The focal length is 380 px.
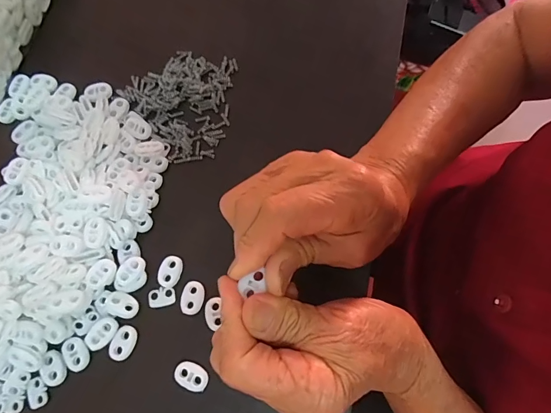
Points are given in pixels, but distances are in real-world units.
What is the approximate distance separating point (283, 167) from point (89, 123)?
18.6 centimetres

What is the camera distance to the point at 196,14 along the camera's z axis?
0.376 meters

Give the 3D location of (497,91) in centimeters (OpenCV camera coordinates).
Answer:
(16.0, -8.3, 27.4)

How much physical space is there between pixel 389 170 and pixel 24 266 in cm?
24.7

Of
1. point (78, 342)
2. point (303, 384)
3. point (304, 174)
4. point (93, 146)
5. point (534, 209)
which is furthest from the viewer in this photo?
point (93, 146)

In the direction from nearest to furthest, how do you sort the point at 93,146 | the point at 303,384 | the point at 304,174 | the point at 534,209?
the point at 303,384 < the point at 304,174 < the point at 534,209 < the point at 93,146

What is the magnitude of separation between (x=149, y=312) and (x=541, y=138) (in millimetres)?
294

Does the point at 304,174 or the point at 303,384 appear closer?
the point at 303,384

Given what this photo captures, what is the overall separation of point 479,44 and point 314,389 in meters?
0.267

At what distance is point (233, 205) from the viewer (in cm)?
20.2

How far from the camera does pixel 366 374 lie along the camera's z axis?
0.178 metres

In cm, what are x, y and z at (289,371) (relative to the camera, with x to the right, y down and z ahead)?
(0.6, 7.4, 17.0)

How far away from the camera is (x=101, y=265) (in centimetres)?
26.3

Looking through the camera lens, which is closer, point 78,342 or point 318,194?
point 318,194

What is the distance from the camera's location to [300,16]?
0.375 metres

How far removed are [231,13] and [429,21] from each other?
0.434m

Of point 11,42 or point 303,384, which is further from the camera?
point 11,42

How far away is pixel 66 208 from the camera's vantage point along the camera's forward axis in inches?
10.61

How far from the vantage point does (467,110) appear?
26.6 centimetres

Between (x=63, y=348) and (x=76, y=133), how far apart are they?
160 mm

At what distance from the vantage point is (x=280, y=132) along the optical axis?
1.273 feet

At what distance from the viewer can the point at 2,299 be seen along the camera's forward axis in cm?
24.5

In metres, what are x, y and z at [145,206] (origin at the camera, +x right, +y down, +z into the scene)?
(-0.096, 0.000, 0.280)
